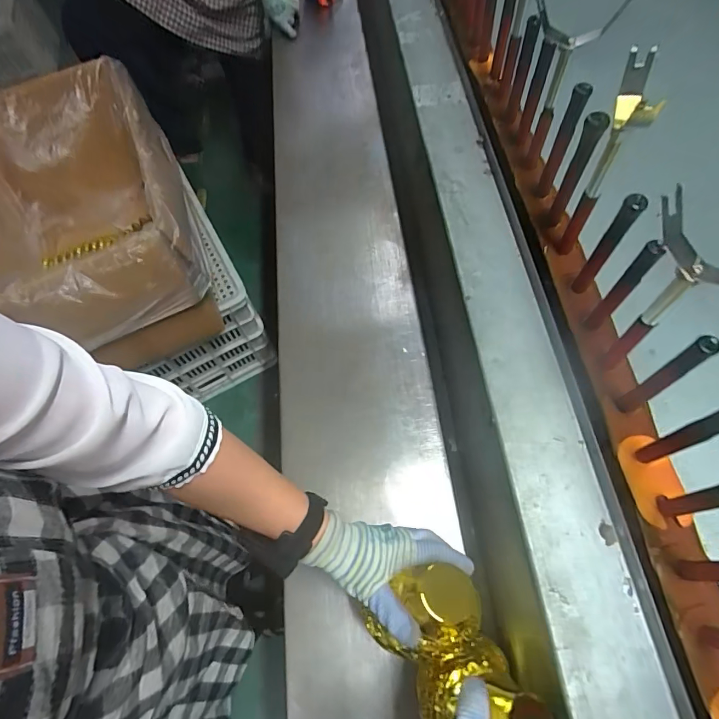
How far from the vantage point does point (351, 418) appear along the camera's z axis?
2.259ft

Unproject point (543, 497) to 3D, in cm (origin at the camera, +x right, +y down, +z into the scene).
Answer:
(18.8, 14.1, 45.7)

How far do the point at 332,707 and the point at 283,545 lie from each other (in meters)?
0.273

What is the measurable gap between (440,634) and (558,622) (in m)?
0.107

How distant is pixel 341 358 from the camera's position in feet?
2.416

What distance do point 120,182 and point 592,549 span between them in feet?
4.491

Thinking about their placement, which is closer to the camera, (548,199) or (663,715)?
(663,715)

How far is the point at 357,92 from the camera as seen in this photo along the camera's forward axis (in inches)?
45.15

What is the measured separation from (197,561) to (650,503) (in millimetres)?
548

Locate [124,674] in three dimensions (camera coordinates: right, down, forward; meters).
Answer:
(-0.207, 0.277, 0.368)

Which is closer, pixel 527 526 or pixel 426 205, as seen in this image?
pixel 527 526

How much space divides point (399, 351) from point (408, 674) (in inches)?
17.54

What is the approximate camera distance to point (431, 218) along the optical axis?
0.766 metres

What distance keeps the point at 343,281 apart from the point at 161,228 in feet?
1.116

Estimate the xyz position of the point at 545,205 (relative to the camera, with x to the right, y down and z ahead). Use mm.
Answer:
(253, -212, 613)

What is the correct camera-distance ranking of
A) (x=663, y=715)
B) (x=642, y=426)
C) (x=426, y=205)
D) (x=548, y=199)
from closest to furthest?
(x=663, y=715) → (x=642, y=426) → (x=548, y=199) → (x=426, y=205)

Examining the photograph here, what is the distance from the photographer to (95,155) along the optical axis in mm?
1150

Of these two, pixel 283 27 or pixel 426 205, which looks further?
pixel 283 27

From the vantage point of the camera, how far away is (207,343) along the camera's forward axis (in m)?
1.233

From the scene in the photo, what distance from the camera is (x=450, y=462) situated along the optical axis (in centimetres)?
66.6

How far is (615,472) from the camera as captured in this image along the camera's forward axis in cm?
47.8

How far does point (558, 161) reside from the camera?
0.577 metres

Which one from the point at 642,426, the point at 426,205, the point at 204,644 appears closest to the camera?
the point at 642,426
